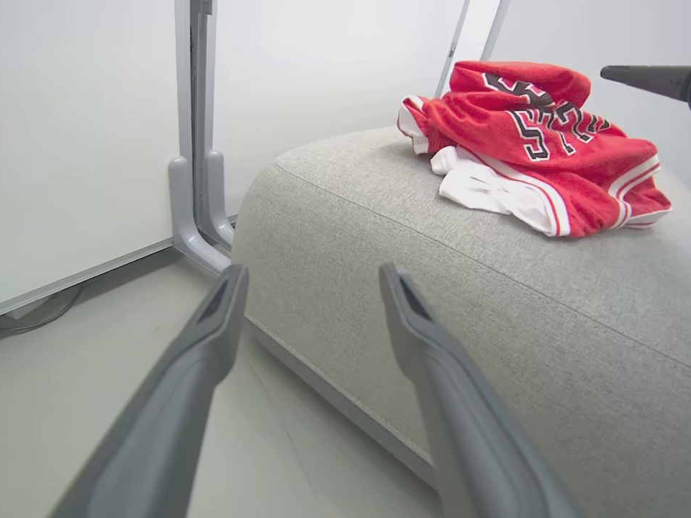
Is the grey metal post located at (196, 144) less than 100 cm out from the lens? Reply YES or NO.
YES
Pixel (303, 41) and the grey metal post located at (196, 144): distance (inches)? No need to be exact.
Approx. 12 in
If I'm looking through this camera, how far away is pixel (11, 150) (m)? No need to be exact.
Approx. 0.39 m
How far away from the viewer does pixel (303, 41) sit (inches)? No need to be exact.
Approx. 28 in
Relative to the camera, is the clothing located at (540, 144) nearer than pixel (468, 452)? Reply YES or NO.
NO
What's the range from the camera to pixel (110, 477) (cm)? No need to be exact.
Approx. 5 cm
